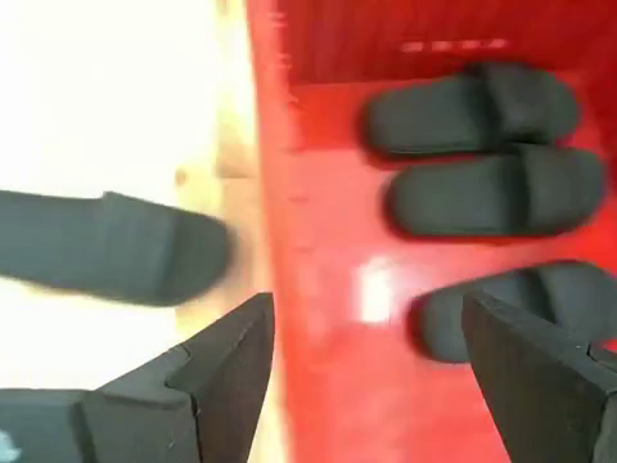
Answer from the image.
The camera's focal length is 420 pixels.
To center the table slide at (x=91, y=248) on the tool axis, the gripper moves 0.21 m to the left and 0.08 m down.
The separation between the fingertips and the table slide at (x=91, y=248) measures 0.31 m.
